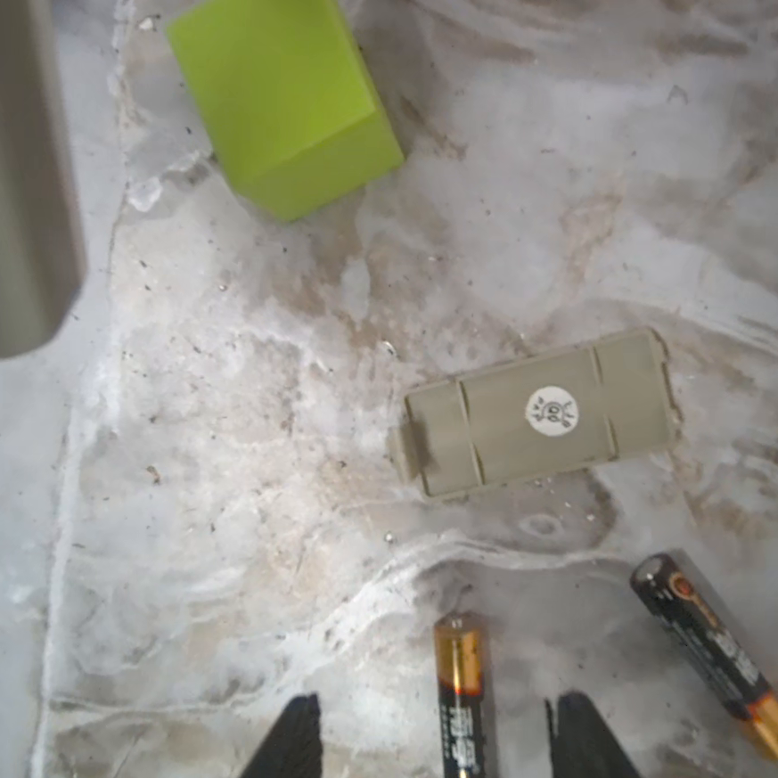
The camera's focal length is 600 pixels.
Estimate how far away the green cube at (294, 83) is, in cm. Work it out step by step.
True size ≈ 3.0 cm
Endpoints: (205, 124), (360, 54)
Size in the image = √((360 − 205)² + (124 − 54)²) = 170 px
Distance = focal length × true size / size in the image = 600 × 3.0 / 170 = 10.6 cm
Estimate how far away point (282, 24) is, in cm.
10.4
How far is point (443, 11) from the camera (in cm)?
13.0
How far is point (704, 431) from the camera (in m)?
0.13
